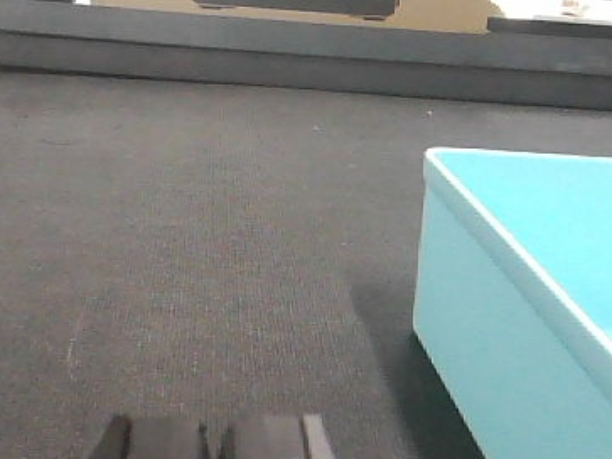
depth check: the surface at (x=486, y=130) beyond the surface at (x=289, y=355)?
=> Yes
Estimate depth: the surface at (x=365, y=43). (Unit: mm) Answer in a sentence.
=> The range from the camera to the surface at (x=365, y=43) is 979 mm.
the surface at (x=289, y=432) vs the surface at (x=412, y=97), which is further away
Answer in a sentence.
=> Of the pair the surface at (x=289, y=432) and the surface at (x=412, y=97), the one farther out is the surface at (x=412, y=97).
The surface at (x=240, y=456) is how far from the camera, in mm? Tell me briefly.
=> The camera depth at the surface at (x=240, y=456) is 93 mm.
